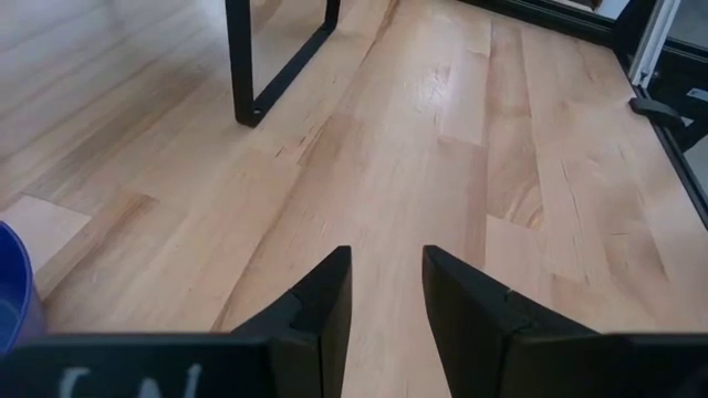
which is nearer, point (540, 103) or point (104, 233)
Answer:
point (104, 233)
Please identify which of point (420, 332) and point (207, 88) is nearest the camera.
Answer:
point (420, 332)
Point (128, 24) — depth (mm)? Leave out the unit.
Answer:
336
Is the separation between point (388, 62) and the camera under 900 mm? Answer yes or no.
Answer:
yes
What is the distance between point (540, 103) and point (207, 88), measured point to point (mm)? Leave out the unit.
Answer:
340
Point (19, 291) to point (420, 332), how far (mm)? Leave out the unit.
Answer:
192
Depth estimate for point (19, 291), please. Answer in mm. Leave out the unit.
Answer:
158
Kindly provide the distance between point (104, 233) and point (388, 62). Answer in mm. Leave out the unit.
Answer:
305
